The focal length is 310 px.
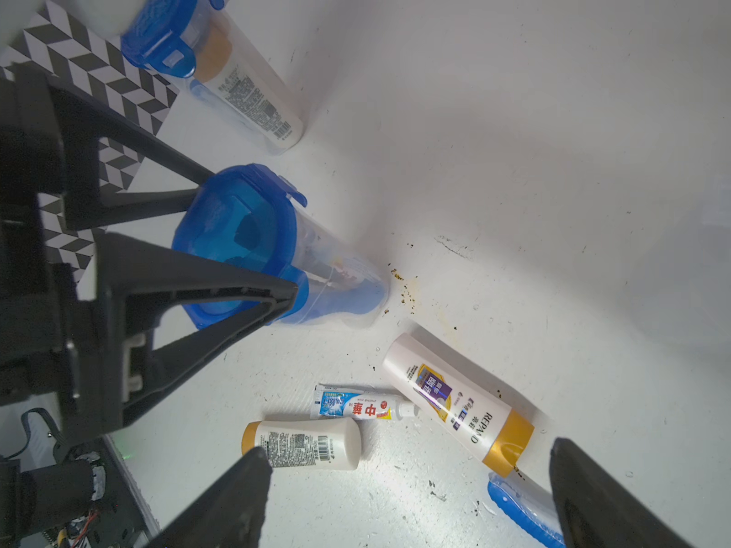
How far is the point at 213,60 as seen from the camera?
0.934 feet

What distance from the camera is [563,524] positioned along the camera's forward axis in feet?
0.24

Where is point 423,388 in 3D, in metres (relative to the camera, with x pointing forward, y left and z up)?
(0.225, -0.045, -0.081)

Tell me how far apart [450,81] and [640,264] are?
0.747 feet

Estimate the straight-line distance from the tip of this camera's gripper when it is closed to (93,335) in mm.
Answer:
102

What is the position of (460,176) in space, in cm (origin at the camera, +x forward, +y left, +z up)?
(27.8, -8.9, 8.3)

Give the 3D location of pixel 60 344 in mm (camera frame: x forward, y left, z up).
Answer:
(106, 97, -21)

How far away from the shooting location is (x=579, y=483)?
0.07 m

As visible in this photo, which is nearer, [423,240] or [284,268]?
[284,268]

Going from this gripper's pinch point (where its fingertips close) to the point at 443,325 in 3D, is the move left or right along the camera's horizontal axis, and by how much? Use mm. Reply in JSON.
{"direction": "right", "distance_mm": 59}

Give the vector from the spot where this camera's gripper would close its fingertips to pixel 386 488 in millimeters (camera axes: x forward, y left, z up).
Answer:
(153, -9, -111)

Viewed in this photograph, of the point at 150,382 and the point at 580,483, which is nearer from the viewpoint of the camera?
the point at 580,483

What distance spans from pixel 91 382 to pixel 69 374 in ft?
0.04

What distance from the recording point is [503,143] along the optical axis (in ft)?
0.88

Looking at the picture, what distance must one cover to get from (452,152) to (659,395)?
236 millimetres

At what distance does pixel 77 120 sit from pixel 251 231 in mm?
86

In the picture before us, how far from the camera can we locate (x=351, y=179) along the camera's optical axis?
330 mm

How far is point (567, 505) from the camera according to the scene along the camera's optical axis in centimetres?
7.1

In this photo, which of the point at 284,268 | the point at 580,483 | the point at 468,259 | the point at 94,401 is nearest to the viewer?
the point at 580,483

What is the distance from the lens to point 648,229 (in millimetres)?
206

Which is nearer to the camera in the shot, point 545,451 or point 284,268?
point 284,268

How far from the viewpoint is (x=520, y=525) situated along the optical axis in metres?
0.20

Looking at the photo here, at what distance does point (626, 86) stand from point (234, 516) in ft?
1.15

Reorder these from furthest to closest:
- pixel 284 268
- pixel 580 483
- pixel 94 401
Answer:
pixel 284 268 > pixel 94 401 > pixel 580 483

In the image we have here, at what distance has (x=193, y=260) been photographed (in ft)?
0.40

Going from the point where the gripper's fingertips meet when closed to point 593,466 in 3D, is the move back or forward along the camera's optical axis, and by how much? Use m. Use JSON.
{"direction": "back", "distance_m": 0.025}

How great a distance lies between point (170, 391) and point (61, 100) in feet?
0.42
